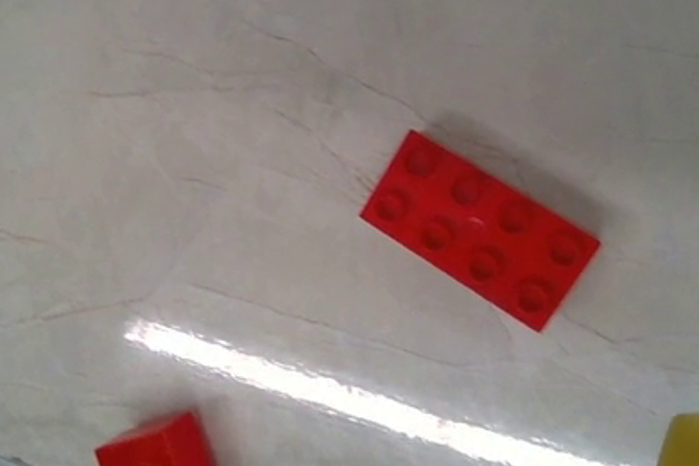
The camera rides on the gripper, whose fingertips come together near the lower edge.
**Question:** tcp to the legos @ (479, 228) along the approach axis, how far
**Answer:** 11.2cm forward.

**Question:** If the jaws kept going straight ahead, would they pass within 3cm of the legos @ (479, 228)? Answer yes or no.
**Answer:** No

